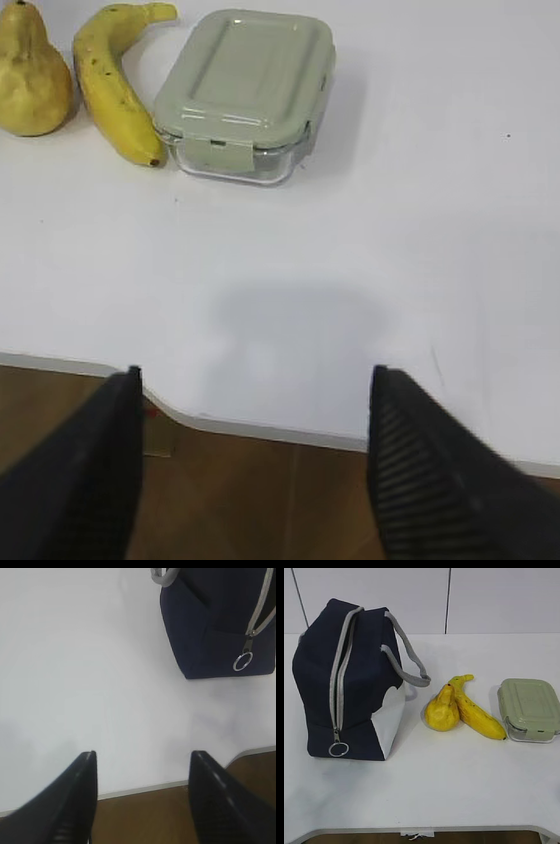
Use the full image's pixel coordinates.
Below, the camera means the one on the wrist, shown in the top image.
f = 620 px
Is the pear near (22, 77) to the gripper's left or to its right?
Left

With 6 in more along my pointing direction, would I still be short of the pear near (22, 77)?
Yes

